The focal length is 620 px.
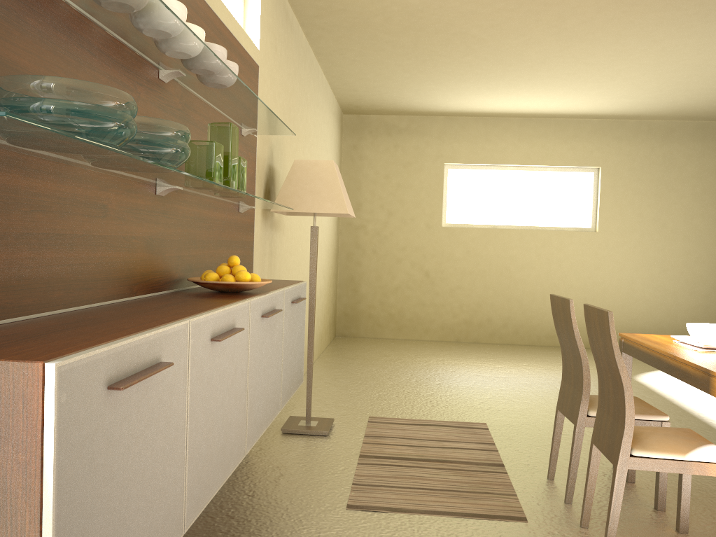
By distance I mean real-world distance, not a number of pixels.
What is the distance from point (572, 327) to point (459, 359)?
4042 millimetres

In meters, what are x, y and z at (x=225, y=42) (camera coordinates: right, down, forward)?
(-0.63, -1.07, 2.93)

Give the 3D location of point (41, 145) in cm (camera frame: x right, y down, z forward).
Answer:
(-66, -26, 129)

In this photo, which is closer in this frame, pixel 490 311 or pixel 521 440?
pixel 521 440

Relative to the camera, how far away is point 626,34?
4.94 meters

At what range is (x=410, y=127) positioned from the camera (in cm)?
826

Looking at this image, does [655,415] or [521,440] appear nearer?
[655,415]

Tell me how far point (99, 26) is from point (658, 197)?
7.79 metres

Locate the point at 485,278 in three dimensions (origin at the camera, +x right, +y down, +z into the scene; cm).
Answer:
(169, 13, 824)

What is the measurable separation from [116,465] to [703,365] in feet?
7.78

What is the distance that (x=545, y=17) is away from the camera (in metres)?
4.63

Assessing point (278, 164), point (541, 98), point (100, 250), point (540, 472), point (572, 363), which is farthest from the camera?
point (541, 98)

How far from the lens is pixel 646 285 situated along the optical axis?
807 cm

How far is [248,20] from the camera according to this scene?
12.2ft

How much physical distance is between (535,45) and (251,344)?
4163 mm

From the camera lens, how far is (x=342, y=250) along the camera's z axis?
8385 millimetres

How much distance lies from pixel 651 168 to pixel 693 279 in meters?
1.53

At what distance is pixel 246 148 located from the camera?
3.37 metres

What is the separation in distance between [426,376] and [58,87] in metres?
5.19

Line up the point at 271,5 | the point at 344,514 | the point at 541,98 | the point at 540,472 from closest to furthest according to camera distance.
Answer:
the point at 344,514 < the point at 540,472 < the point at 271,5 < the point at 541,98

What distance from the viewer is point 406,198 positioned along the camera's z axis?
27.2 ft

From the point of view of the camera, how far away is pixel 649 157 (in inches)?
316

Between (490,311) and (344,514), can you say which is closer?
(344,514)
